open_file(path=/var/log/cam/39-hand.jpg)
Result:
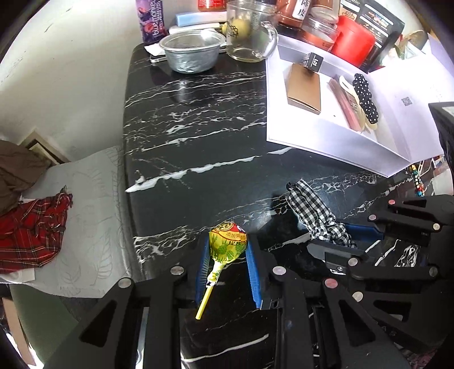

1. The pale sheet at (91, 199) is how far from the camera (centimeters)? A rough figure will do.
approx. 42 cm
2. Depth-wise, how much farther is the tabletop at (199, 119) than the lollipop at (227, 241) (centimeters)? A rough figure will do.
approx. 9 cm
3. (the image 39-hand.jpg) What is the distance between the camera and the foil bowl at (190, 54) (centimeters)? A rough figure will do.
approx. 17 cm
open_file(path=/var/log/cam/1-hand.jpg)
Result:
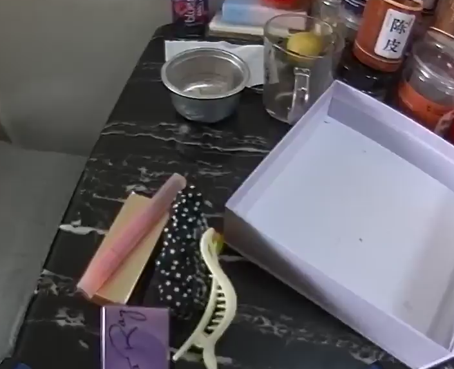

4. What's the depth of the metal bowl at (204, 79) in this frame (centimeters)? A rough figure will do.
approx. 49 cm
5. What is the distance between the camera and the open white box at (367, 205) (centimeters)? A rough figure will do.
approx. 40 cm
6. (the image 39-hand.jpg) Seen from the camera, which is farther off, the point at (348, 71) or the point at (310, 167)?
the point at (348, 71)
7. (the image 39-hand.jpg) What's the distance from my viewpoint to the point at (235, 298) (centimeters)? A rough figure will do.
approx. 14 cm
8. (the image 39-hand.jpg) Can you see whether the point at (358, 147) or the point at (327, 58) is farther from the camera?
the point at (327, 58)
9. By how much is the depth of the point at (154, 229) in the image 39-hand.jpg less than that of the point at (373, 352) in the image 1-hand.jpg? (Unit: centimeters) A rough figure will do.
16 cm
